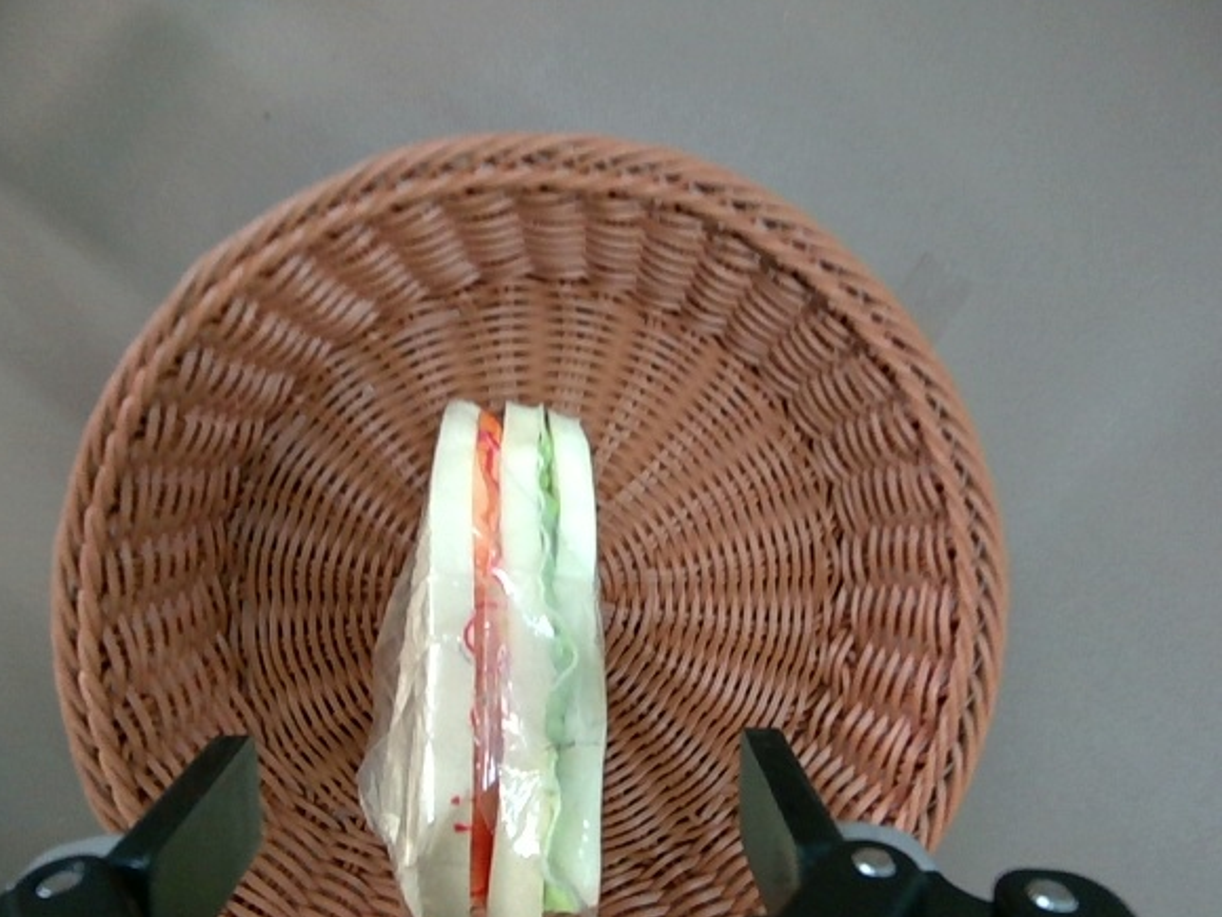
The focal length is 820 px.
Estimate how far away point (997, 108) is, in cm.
30.6
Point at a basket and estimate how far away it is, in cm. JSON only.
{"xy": [782, 414], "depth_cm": 29.6}
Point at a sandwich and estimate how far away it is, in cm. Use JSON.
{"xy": [506, 665], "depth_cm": 21.3}
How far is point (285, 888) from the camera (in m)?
0.268
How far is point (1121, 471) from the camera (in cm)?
31.6
